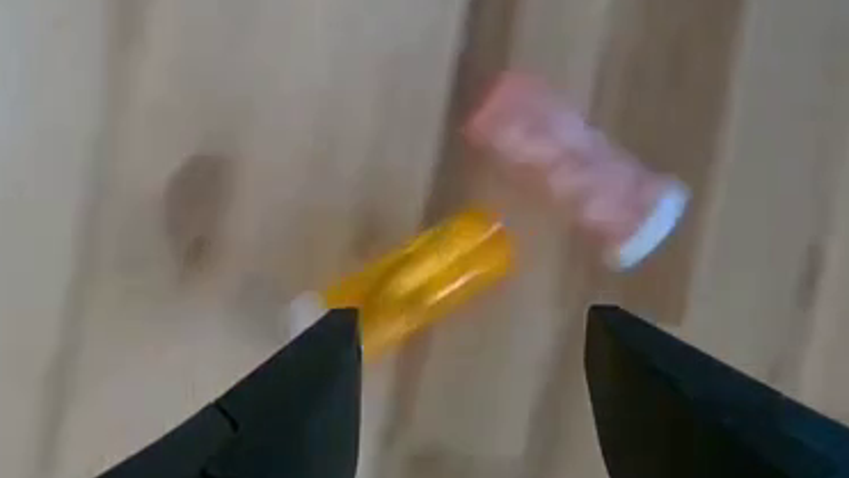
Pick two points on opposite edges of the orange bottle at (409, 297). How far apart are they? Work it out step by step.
Actual size ≈ 2.3 cm
Edge pixels: (387, 257), (424, 325)
Apparent size = √((424 − 387)² + (325 − 257)²) = 77 px
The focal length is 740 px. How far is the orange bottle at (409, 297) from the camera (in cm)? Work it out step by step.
Distance = focal length × actual size ÷ apparent size = 740 × 2.3 ÷ 77 = 22.1 cm
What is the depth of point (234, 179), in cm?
21.2
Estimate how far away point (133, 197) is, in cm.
20.8
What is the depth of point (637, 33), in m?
0.23
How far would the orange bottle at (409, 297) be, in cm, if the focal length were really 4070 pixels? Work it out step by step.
Distance = focal length × actual size ÷ apparent size = 4070 × 2.3 ÷ 77 = 121.6 cm
